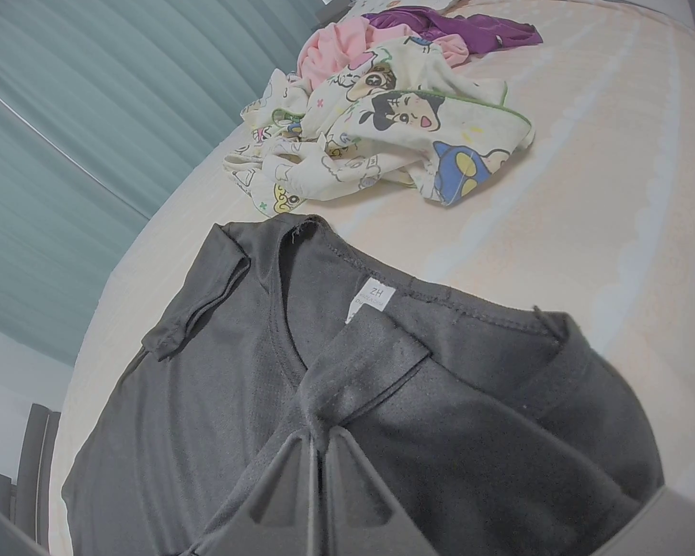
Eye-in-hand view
What depth would a depth sensor at the camera report for pixel (205,345)?
(1) 35 cm
(2) 9 cm
(3) 71 cm
(4) 18 cm
4
Estimate the distance from the camera to pixel (198,301).
(1) 20 cm
(2) 34 cm
1
What's the length of the vector from pixel (205,345) to pixel (449,306)?
(1) 8 cm
(2) 12 cm
(3) 18 cm
3
Does the camera see pixel (449,306) from a shorter distance than pixel (189,98)?
(1) Yes
(2) No
1
